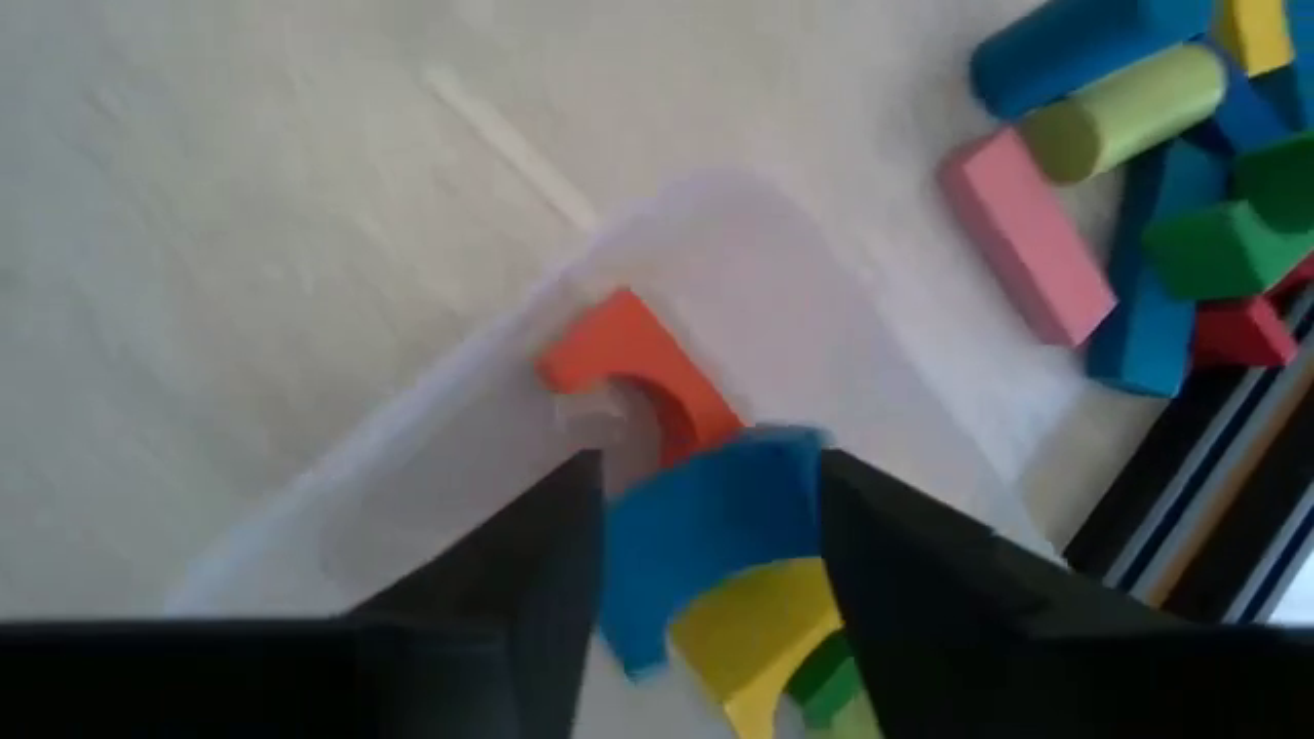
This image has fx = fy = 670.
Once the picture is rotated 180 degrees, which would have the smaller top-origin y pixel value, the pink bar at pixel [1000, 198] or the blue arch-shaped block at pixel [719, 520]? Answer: The blue arch-shaped block
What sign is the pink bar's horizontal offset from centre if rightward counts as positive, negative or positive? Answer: Positive
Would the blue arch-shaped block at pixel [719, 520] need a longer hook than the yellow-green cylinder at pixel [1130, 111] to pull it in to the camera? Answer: No
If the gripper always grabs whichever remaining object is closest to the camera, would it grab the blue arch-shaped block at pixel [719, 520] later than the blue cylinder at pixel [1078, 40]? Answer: No
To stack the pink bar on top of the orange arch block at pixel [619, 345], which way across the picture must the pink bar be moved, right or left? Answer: Left
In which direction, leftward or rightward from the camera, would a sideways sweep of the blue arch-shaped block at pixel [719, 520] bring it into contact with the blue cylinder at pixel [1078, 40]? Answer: Rightward
